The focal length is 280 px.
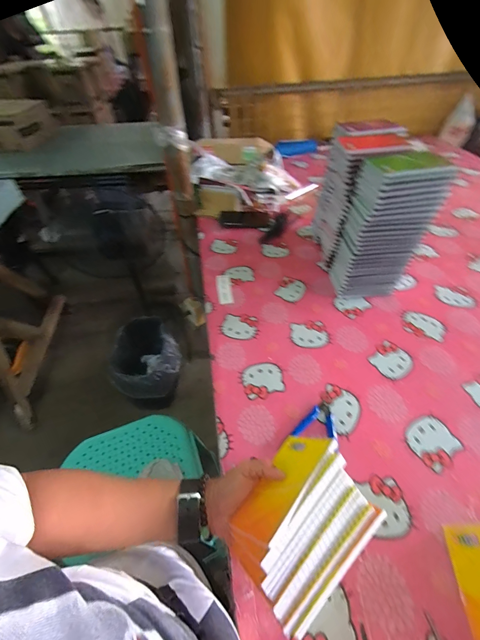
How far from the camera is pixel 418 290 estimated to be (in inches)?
27.00

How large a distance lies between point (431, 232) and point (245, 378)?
75.4 cm

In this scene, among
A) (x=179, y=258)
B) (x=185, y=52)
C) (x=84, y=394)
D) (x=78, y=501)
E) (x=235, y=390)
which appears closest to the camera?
(x=78, y=501)

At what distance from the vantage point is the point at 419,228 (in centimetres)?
54.7

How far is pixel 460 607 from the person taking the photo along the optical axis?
328 millimetres

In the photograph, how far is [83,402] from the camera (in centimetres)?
149.6

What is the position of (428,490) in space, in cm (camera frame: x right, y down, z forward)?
(27.5, 24.8, 41.3)

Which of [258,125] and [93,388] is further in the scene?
[93,388]

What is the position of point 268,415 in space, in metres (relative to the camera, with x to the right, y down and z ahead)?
(0.051, 0.169, 0.501)

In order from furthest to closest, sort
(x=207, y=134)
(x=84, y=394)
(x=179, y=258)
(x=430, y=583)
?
(x=179, y=258) → (x=84, y=394) → (x=207, y=134) → (x=430, y=583)

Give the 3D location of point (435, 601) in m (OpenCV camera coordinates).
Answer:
(0.231, 0.333, 0.335)

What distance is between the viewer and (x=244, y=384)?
54.3cm

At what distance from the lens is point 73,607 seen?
15.5cm

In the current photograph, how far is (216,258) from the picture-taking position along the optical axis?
0.822 metres

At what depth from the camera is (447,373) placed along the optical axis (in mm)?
535

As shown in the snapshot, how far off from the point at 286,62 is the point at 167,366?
1.336 metres

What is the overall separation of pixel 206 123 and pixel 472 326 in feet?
4.173

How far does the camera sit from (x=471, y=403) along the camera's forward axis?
1.632ft

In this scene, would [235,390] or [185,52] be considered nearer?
[235,390]

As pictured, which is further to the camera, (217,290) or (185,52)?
(185,52)

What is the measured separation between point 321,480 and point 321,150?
1.368m

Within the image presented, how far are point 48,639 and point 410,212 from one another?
0.661m

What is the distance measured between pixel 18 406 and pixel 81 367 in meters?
0.322
